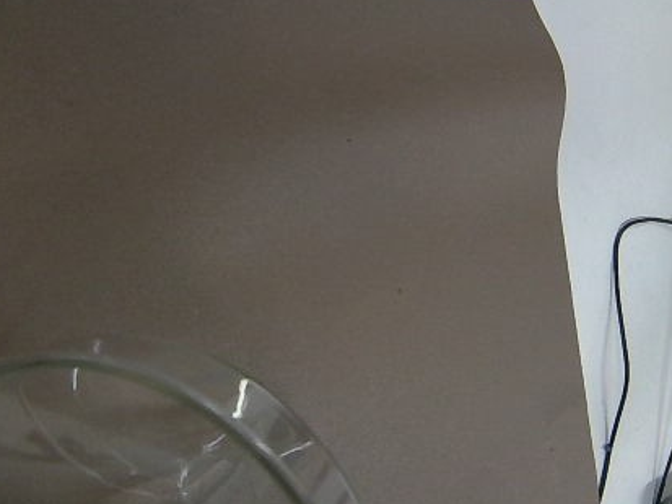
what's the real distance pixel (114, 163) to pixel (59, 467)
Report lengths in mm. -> My estimate is 85 mm.
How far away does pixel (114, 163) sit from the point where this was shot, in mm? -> About 216 mm from the camera.
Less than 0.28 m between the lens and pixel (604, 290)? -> no
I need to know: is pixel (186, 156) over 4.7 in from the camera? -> yes
